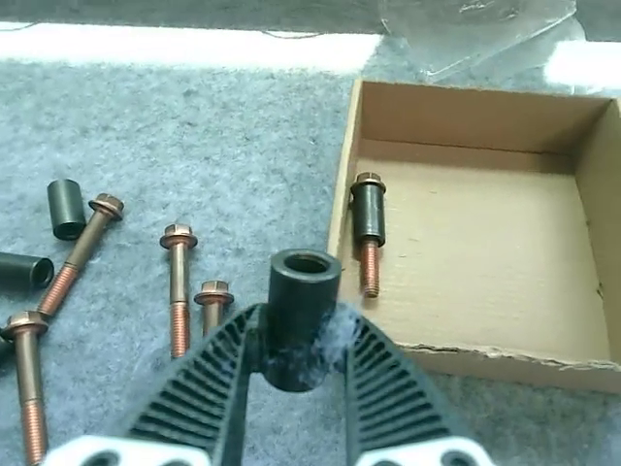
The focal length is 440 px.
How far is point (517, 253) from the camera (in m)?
0.25
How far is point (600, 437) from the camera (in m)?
0.20
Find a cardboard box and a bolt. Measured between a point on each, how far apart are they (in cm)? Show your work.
Cardboard box: at (501, 262), depth ≈ 24.7 cm
Bolt: at (107, 206), depth ≈ 25.3 cm
Gap across the image ≈ 22.7 cm
Depth gap = 25.3 - 24.7 = 0.6 cm
Straight-line distance = sqrt(gap across the image^2 + depth gap^2) = sqrt(22.7^2 + 0.6^2) = 22.7 cm
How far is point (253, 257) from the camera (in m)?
0.25
